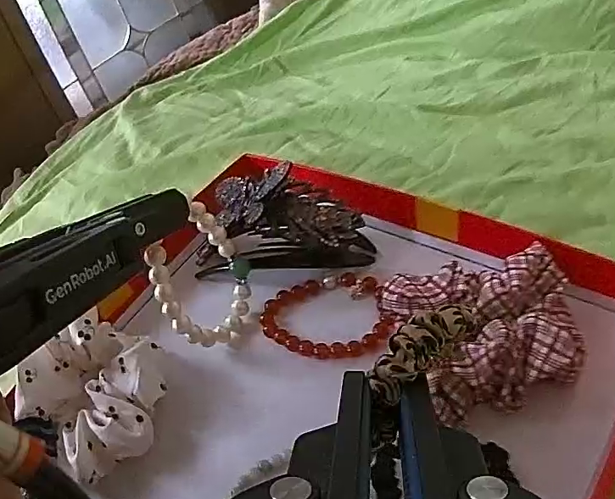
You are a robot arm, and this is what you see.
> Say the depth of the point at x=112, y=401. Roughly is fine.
23 cm
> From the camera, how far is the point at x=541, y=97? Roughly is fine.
35 cm
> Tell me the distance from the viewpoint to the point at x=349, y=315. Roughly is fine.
26 cm
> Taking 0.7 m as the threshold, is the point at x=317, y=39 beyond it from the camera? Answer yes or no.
no
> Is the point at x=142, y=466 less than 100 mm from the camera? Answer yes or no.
no
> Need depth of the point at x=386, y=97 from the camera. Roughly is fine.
40 cm
